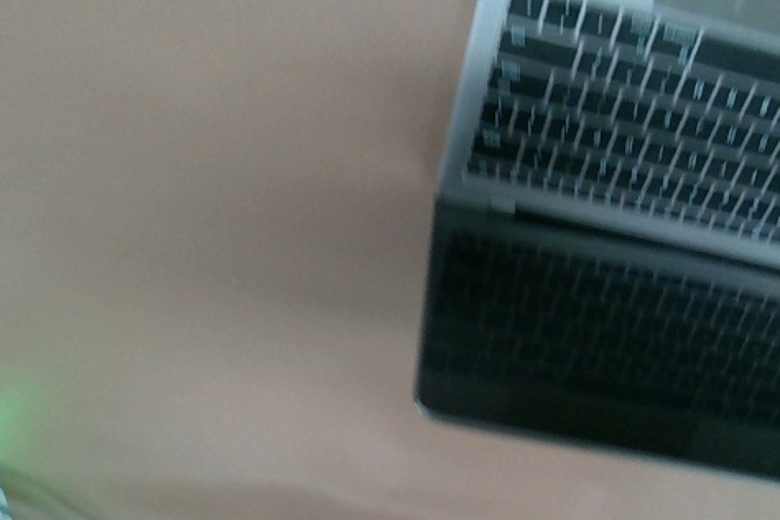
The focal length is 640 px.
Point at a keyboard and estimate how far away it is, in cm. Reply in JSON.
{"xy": [621, 109], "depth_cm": 34.3}
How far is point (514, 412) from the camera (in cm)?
22.9
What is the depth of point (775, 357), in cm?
31.7
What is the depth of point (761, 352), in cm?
31.7
